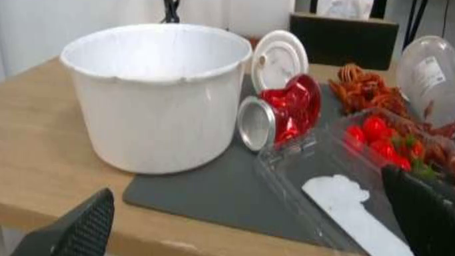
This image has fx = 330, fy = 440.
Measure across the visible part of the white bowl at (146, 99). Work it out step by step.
Real span ≈ 17.9 cm
Edges: (78, 99), (239, 99)
Apparent span = 239 - 78 = 161 px
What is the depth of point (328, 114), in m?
0.512
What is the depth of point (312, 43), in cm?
72.5
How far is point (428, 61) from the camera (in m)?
0.487
